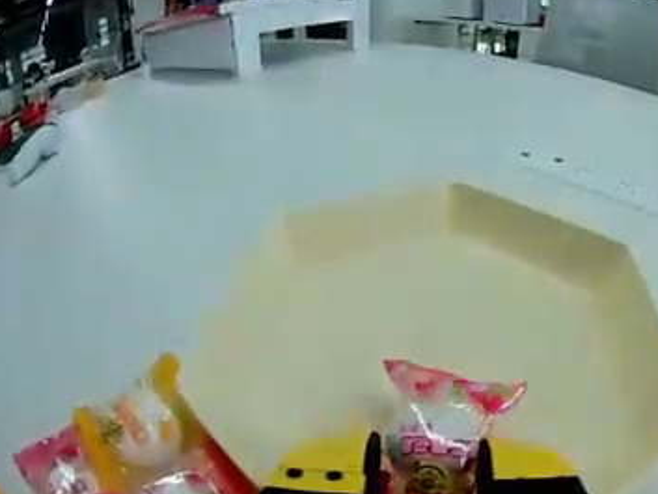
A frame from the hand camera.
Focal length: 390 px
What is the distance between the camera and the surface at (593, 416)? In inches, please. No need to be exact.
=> 5 inches
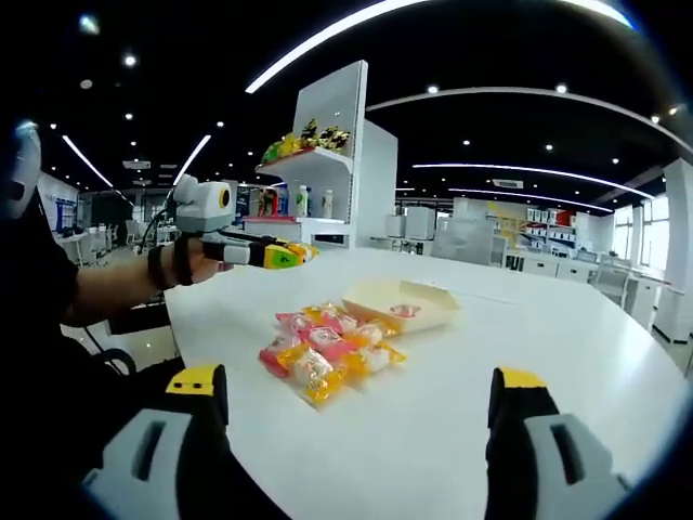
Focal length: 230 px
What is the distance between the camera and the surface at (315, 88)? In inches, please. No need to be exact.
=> 55 inches
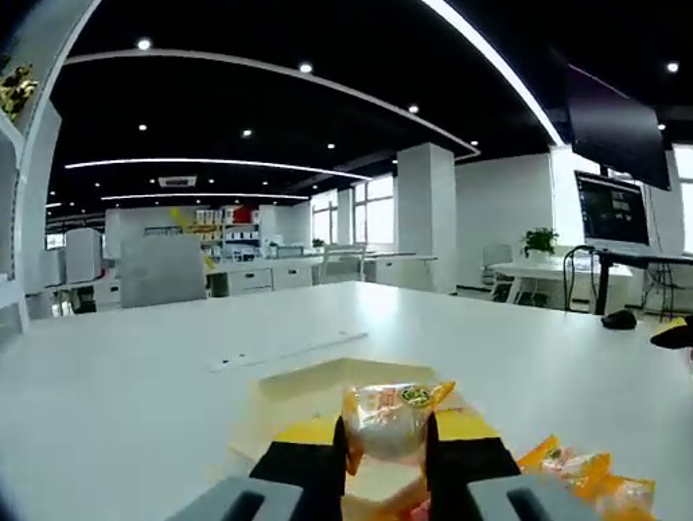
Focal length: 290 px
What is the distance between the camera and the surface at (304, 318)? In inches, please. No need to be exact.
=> 26 inches
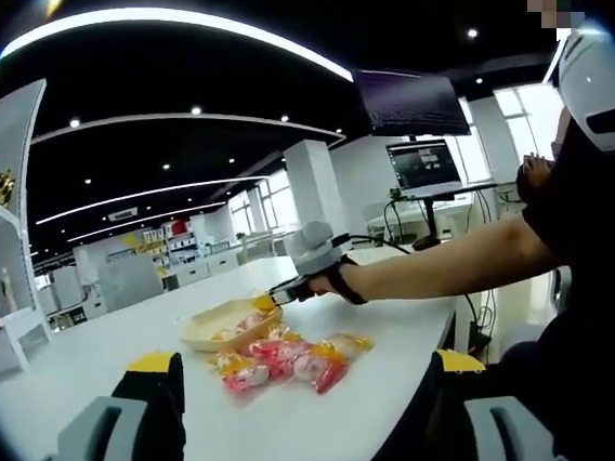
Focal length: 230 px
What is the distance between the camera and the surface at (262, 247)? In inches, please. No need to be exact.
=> 120 inches
